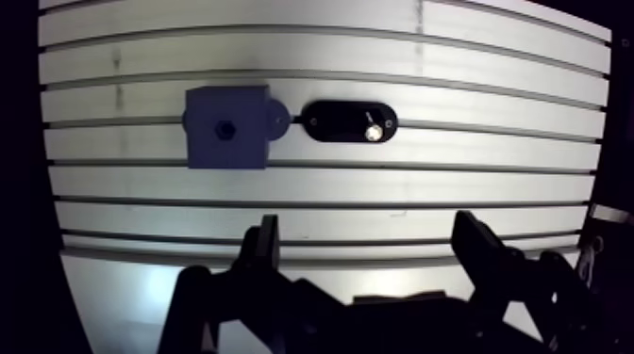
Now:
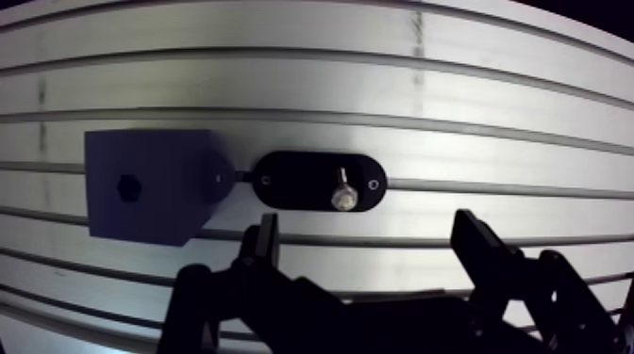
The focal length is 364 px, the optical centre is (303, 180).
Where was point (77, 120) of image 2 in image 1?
[153, 82]
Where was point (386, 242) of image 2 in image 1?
[397, 165]
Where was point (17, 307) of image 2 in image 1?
[86, 247]
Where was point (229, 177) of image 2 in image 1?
[286, 120]
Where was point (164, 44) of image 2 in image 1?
[229, 21]
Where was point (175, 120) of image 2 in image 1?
[241, 79]
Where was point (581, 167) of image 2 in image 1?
[542, 114]
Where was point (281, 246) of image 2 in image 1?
[323, 169]
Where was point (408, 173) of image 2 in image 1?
[412, 116]
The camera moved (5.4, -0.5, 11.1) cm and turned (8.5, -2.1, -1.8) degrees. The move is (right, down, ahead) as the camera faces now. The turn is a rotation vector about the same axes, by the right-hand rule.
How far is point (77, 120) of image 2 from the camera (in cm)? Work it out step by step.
Same point in image 1: (153, 82)
Lens distortion: too large to triangulate
Depth by eye ≈ 28.3 cm
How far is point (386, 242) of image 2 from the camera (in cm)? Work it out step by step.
Same point in image 1: (397, 165)
Lens distortion: small
With the camera's turn undone = (397, 165) rotated by (-8.5, 2.1, 1.8) degrees = (412, 223)
Parallax in x = 412 - 386 = 26 px
Pixels from centre = 412 - 303 = 109 px
Depth = (focal length × move right - pixels from centre × move ahead) / parallax = (364 × 5.4 - 109 × 11.1) / 26 = (1965.6 - 1209.9) / 26 = 755.7 / 26 = 29.1 cm
